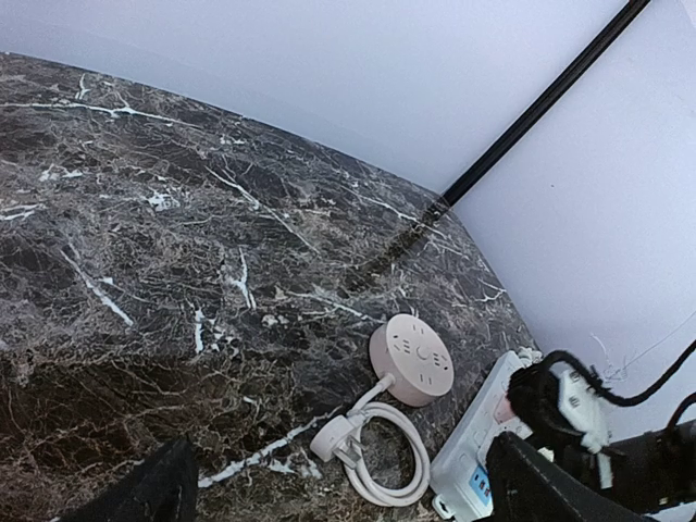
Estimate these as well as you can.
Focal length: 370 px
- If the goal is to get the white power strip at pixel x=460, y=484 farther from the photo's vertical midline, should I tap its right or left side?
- left
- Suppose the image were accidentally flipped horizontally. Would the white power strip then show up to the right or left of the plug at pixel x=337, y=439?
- left
